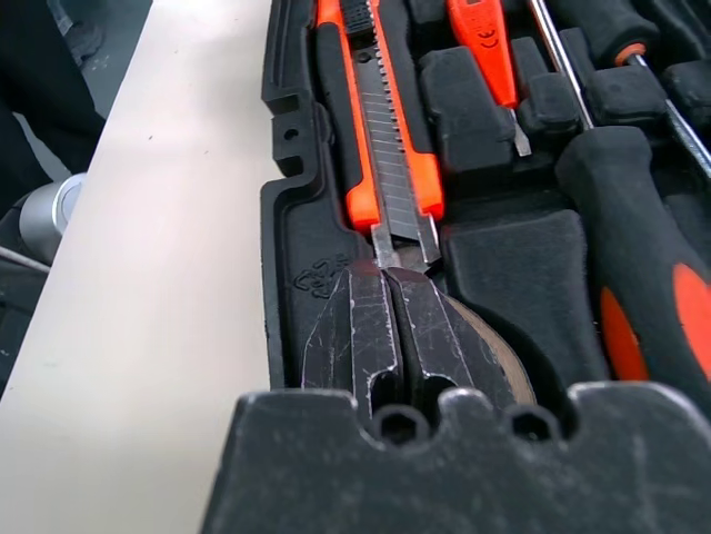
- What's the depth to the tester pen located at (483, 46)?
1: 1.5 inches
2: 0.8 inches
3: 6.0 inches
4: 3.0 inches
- 3
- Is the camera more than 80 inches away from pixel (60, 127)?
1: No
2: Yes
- 1
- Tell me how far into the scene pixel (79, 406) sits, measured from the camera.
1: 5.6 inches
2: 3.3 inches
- 1
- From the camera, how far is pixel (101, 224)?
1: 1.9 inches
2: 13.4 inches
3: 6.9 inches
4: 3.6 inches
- 3
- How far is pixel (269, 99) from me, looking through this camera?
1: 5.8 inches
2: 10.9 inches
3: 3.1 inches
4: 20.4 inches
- 1
